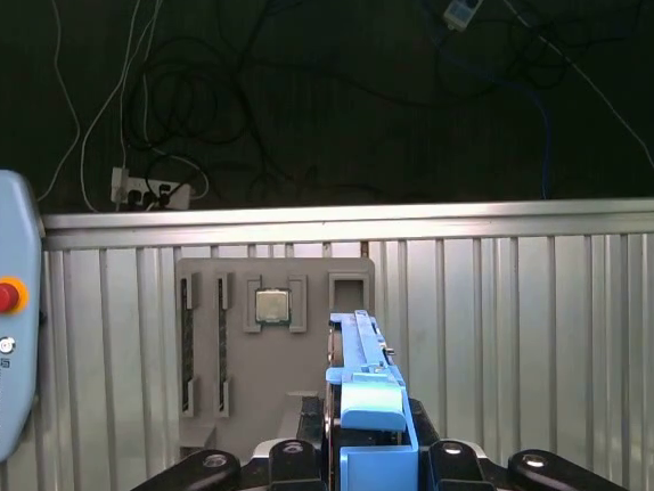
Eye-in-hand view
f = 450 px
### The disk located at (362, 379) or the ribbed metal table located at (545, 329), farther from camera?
the ribbed metal table

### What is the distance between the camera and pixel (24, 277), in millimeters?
roughly 452 mm

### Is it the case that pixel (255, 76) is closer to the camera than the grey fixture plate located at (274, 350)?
no

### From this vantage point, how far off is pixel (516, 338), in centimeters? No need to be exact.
roughly 48 cm

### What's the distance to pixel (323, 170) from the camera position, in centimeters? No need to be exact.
roughly 131 cm

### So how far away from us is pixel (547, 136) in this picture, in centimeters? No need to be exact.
roughly 129 cm

